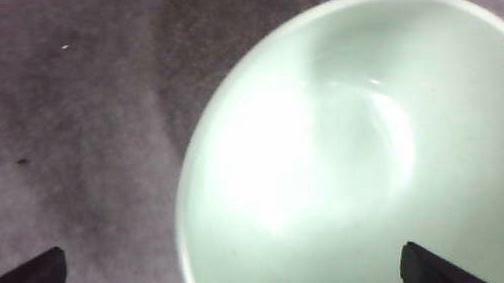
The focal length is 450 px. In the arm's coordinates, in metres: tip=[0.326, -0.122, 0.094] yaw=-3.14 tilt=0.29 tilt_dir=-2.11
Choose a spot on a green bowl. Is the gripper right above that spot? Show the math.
Green bowl: pixel (382, 123)
Going straight down, the gripper lands at: (218, 211)
Offset right in the image ~ 0.073 m
Offset up in the image ~ 0.032 m
Image right, in the arm's axes = (cos(yaw), sin(yaw)) = (cos(-3.14), sin(-3.14)) = (-1.000, -0.002)
Image up, in the arm's axes = (-sin(yaw), cos(yaw)) = (0.002, -1.000)
Move = offset right * image right + offset up * image up = 0.073 * (-1.000, -0.002) + 0.032 * (0.002, -1.000) = (-0.073, -0.032) m
New position = tip + move = (0.326, -0.122) + (-0.073, -0.032) = (0.253, -0.154) m
Length of the move = sqrt((-0.073)**2 + (-0.032)**2) = 0.080 m
Lined up (within 0.02 m)? 0.080 >= 0.02, so no
